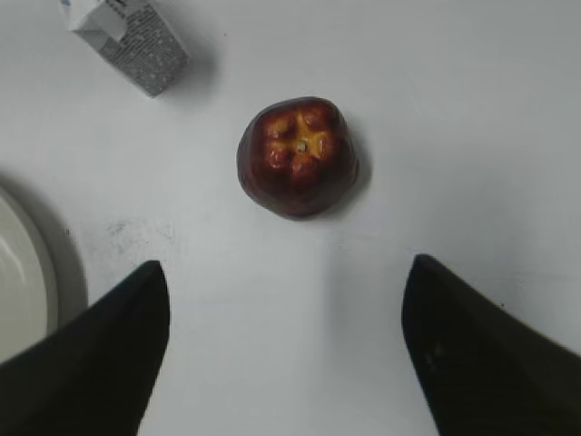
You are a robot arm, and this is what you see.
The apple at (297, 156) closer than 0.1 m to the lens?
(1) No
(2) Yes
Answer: (1)
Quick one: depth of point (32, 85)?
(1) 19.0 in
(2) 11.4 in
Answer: (2)
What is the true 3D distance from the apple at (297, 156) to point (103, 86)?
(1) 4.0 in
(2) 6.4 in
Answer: (2)
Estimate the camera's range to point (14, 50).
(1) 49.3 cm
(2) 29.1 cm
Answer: (2)
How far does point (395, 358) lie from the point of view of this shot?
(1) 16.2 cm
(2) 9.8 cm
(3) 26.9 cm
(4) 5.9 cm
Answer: (3)
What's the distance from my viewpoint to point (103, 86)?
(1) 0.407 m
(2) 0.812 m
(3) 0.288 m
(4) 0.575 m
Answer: (3)
